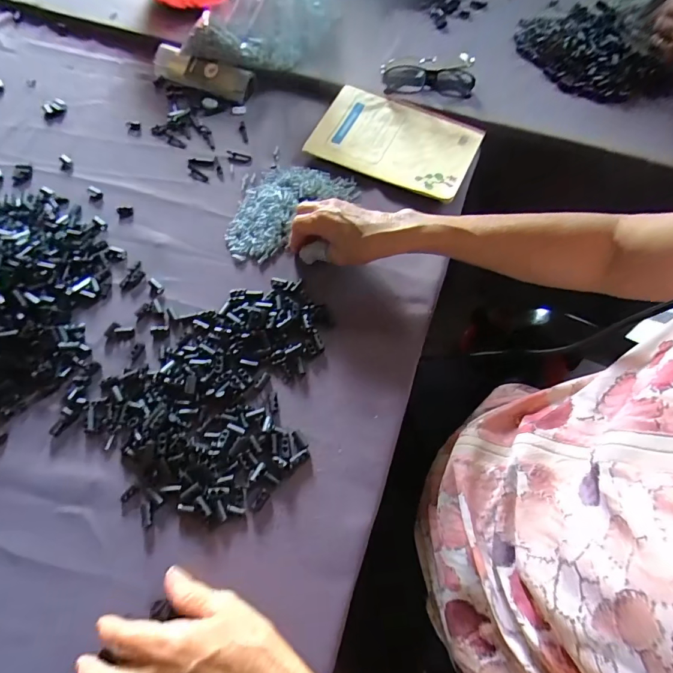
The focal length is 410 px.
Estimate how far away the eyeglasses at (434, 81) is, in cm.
57.5
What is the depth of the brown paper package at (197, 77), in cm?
59.5
